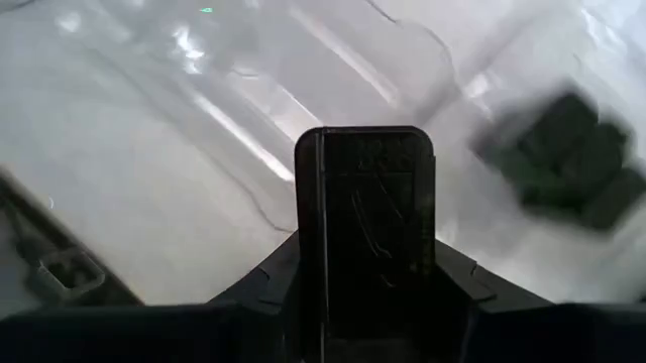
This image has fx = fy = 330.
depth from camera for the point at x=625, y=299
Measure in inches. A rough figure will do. It's about 13 inches away.
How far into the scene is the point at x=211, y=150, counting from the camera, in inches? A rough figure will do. Close to 13 inches.
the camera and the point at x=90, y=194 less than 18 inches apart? Yes.
